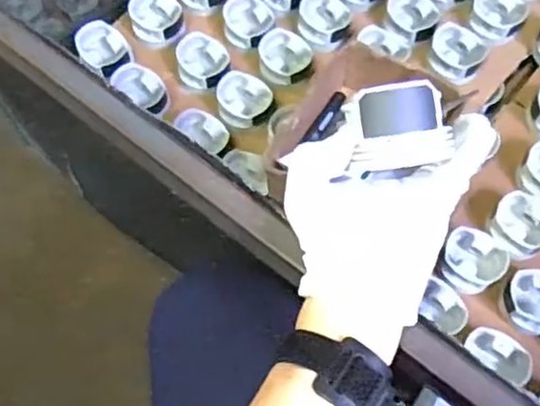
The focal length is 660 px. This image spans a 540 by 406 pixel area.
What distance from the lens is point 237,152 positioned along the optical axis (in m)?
0.864

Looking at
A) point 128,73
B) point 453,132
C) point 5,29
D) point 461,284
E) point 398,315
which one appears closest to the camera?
point 398,315

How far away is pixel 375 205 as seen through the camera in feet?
1.400

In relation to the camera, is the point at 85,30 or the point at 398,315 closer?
the point at 398,315

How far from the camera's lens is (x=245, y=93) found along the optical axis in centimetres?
89.9

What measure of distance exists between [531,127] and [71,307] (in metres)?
0.785

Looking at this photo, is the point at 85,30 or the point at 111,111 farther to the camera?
the point at 85,30

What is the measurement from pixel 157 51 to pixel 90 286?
0.429 meters

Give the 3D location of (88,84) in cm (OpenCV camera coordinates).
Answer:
(-13.1, -8.6, 47.2)

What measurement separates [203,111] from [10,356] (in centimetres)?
55.7

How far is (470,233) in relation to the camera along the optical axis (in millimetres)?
816

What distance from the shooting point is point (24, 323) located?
3.653ft

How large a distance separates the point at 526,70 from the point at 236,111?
440 millimetres

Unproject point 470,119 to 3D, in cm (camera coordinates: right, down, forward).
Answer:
(13.7, -5.7, 45.1)

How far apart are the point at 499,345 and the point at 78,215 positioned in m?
0.711

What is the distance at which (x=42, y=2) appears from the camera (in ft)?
4.172

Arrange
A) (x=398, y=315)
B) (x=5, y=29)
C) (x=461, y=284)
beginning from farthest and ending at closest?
(x=461, y=284)
(x=5, y=29)
(x=398, y=315)

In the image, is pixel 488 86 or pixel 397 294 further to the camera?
pixel 488 86

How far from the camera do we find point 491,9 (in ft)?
3.105

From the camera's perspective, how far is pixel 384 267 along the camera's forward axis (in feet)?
1.337

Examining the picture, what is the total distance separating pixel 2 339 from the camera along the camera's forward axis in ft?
3.620

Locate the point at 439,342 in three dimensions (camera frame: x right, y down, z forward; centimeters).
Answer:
(10.2, 8.4, 40.2)

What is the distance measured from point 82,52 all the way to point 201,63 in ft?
0.544
